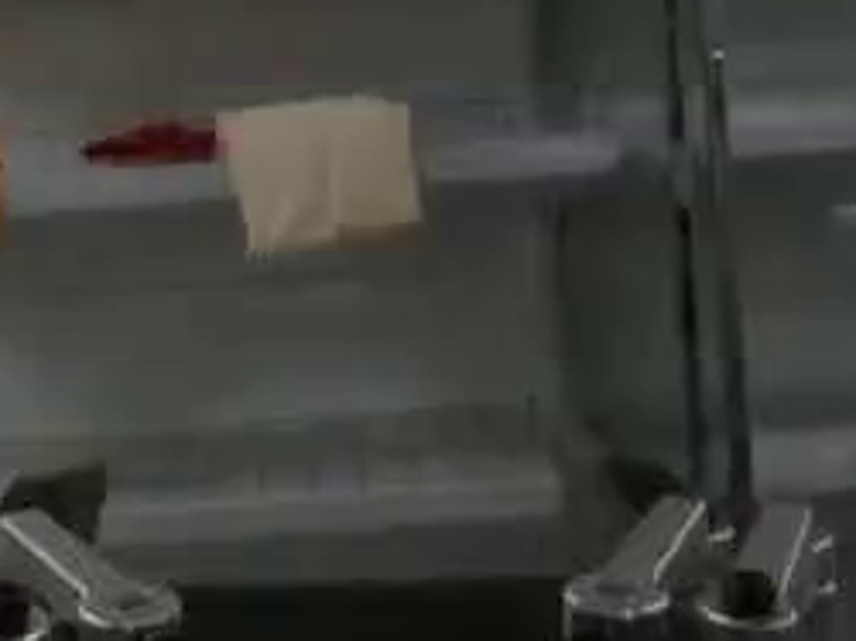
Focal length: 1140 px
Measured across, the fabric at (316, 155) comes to 0.2 m.
